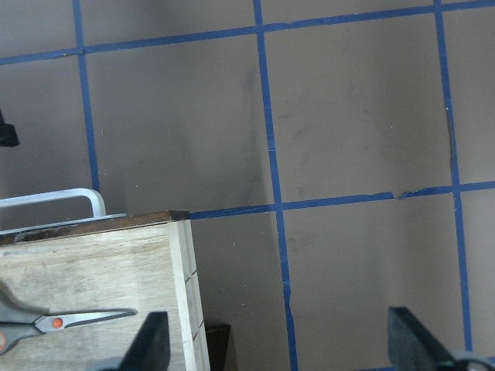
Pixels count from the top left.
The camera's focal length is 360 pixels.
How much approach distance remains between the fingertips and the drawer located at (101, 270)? Approximately 208mm.
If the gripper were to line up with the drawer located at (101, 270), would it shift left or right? Left, no doubt.
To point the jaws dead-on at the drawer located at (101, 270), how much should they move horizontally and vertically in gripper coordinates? Go 168mm left and 52mm down.
